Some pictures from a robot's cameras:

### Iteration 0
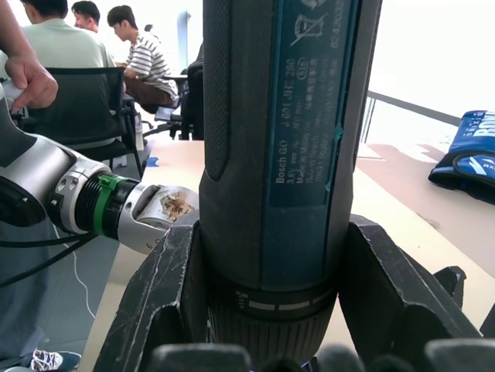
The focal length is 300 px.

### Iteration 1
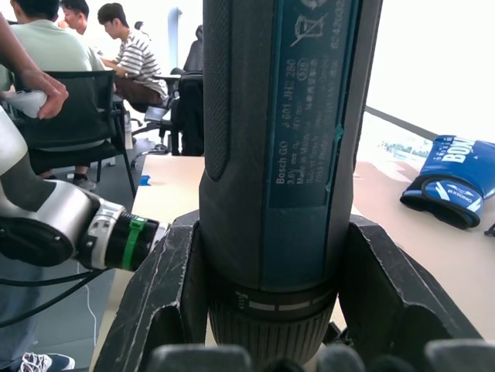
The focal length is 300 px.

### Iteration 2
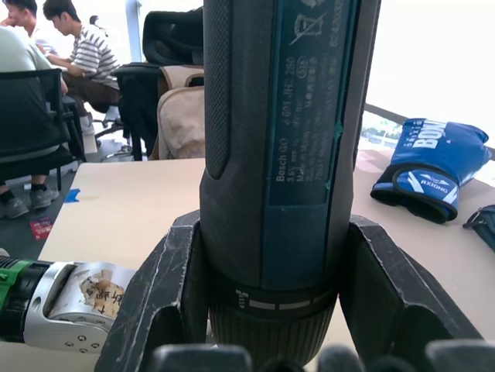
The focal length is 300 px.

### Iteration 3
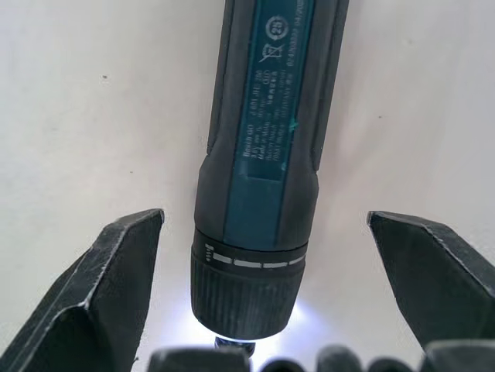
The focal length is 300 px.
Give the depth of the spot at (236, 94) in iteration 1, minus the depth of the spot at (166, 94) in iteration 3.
-1.8 inches

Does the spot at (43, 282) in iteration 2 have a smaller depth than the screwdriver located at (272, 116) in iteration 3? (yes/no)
no

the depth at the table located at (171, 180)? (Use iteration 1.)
22.5 inches

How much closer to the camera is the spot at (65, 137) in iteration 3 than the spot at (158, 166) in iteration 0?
15.9 inches

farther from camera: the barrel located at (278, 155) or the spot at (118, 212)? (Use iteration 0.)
the spot at (118, 212)

